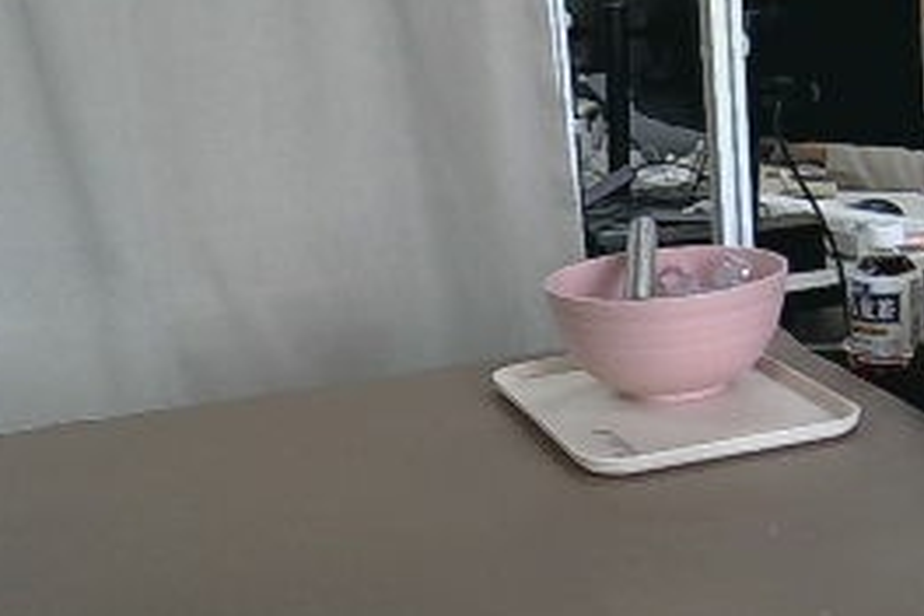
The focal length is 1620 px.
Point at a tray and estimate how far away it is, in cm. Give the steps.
Pixel: (771, 407)
Edges: (530, 416), (859, 416)
Size in pixels = 859 - 530 = 329 px
Real size ≈ 26.0 cm
Depth = focal length · real size / size in pixels = 1620 · 26.0 / 329 = 128.0 cm
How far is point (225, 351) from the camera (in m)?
1.993
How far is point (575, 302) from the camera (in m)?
1.253
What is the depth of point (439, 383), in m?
1.434
